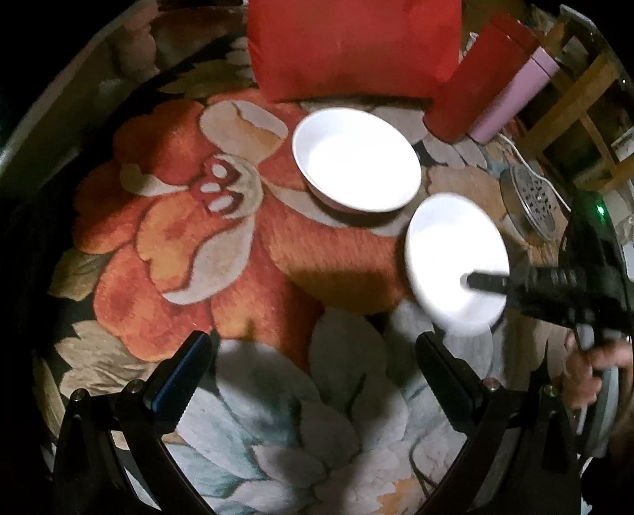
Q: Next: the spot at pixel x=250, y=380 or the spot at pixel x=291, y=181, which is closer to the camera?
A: the spot at pixel x=250, y=380
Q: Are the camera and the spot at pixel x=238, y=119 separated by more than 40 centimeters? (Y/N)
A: N
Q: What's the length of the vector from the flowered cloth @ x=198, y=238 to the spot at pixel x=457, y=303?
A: about 22.6 centimeters
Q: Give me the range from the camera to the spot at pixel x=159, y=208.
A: about 18.5 centimeters
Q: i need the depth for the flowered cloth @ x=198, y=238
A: about 18.6 centimeters
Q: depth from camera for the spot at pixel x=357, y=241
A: about 21.0 centimeters
